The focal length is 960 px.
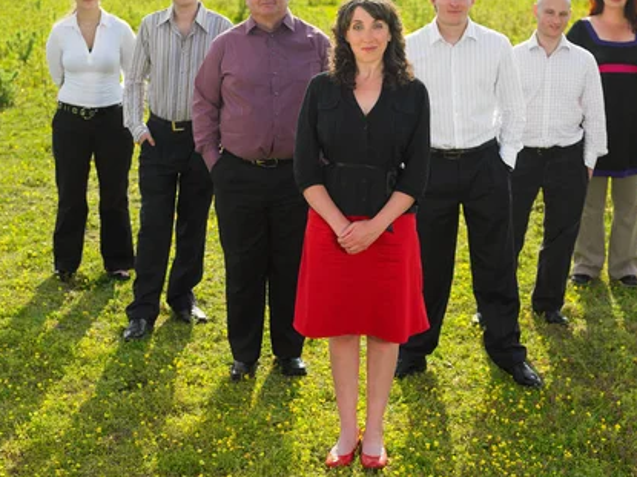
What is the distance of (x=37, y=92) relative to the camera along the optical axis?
525 inches

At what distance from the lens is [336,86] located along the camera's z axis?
4.42 metres

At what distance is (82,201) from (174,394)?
7.51ft

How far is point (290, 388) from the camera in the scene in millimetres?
5763

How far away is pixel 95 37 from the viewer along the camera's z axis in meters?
6.90

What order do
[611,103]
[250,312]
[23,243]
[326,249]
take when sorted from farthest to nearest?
[23,243] → [611,103] → [250,312] → [326,249]

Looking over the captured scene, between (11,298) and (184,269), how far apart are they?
1.38 meters

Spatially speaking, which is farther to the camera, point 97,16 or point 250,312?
point 97,16

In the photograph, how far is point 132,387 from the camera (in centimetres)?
583

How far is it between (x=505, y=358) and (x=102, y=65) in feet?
11.4

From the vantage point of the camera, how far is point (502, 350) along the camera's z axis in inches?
230

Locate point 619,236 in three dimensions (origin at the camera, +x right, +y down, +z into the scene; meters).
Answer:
(2.33, -0.01, 7.35)

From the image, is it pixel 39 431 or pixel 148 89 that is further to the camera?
pixel 148 89

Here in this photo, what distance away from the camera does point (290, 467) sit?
491cm

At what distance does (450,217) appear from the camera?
5.57 meters

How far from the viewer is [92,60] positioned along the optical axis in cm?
684

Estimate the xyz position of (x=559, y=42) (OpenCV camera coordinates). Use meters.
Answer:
(1.53, -1.25, 6.03)

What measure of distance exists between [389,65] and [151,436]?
238 cm

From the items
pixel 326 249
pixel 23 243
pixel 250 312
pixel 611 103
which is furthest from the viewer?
pixel 23 243

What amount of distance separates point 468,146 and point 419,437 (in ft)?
5.37

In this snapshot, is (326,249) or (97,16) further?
(97,16)

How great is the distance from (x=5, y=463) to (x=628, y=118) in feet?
15.7

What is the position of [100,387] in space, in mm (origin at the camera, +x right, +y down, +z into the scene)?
(-1303, 890, 5793)
